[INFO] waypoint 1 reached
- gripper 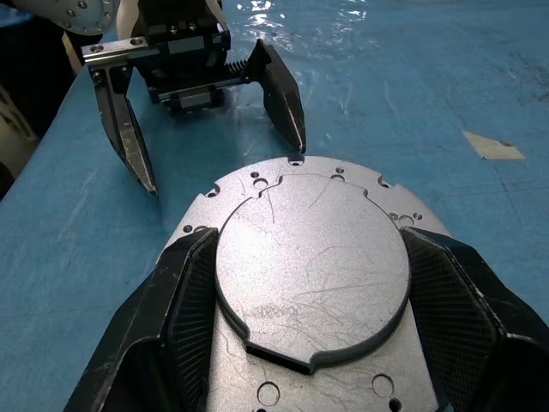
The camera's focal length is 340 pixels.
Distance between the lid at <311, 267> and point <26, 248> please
Roughly 15.4 cm
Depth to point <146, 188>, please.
Roughly 15.5 cm
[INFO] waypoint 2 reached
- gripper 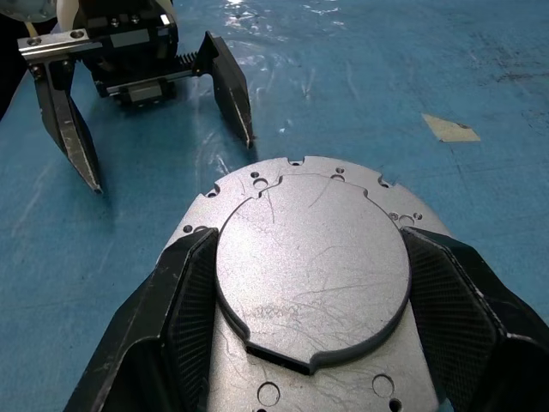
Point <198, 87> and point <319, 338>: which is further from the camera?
Point <198, 87>
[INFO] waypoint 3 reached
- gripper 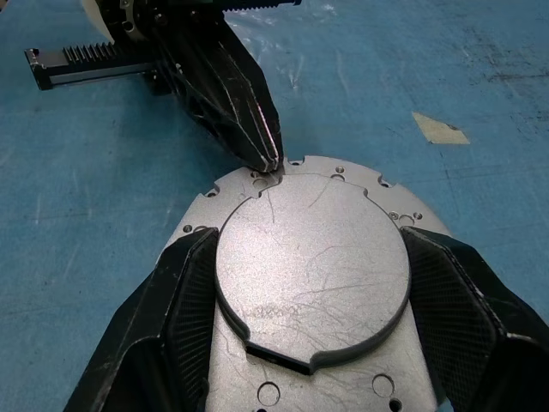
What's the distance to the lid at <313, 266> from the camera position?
Roughly 9.0 cm
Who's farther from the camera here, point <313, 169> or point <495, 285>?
Point <313, 169>
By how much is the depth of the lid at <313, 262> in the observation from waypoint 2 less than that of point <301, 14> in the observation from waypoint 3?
18.9 cm
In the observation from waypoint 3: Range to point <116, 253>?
Roughly 14.2 cm
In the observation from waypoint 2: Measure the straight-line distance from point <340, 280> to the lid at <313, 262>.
Roughly 0.8 cm
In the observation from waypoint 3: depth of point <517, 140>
Roughly 20.2 cm
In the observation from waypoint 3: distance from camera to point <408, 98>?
Roughly 22.1 cm
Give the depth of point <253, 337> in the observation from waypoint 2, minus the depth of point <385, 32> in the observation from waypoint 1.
-25.0 cm
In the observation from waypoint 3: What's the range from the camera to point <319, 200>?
Roughly 10.4 cm
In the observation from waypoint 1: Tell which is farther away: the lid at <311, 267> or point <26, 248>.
Point <26, 248>
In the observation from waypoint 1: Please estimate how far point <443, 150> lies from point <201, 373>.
Roughly 19.2 cm
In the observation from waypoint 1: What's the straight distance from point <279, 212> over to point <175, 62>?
Roughly 13.6 cm
